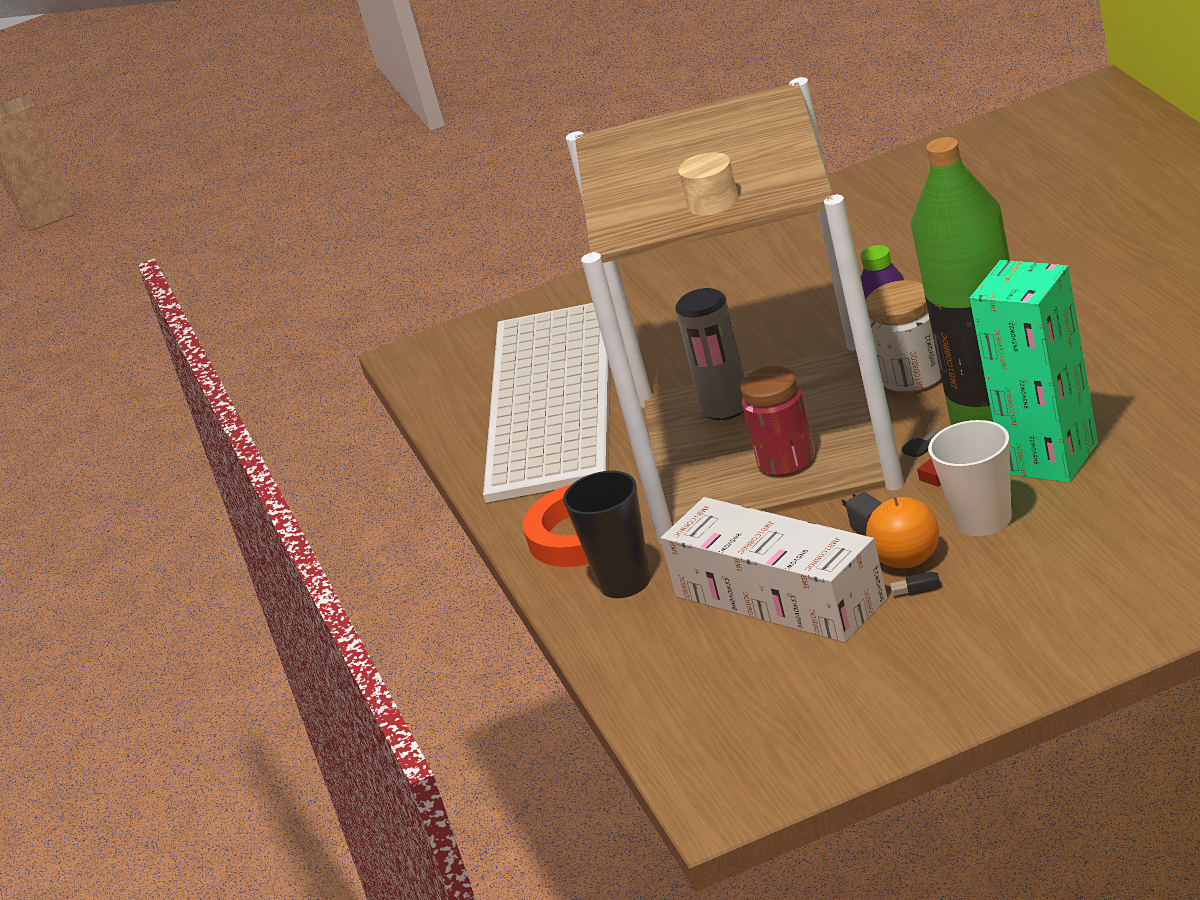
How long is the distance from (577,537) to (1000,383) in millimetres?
444

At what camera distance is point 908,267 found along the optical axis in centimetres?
323.1

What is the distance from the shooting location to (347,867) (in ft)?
13.330

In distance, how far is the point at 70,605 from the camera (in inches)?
189.29

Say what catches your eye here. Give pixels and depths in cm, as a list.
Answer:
- cylinder (708, 183): 272.2 cm
- box (775, 568): 268.3 cm

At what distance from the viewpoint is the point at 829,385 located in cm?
304.6

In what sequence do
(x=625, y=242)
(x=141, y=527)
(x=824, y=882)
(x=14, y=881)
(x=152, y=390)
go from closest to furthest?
1. (x=625, y=242)
2. (x=824, y=882)
3. (x=14, y=881)
4. (x=141, y=527)
5. (x=152, y=390)

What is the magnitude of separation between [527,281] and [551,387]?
88.21 inches

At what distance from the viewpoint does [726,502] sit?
9.155ft

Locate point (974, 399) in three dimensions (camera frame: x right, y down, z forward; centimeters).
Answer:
(37.0, -5.0, 288.3)

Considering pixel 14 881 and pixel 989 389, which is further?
pixel 14 881

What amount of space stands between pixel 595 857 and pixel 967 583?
1.361 m

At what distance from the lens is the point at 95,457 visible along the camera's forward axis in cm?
520.6

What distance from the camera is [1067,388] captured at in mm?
2781

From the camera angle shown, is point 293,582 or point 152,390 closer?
point 293,582

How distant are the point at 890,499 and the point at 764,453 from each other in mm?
194

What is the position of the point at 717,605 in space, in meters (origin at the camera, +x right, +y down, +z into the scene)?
(0.112, 0.148, 2.770)

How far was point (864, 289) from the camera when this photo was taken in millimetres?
3039
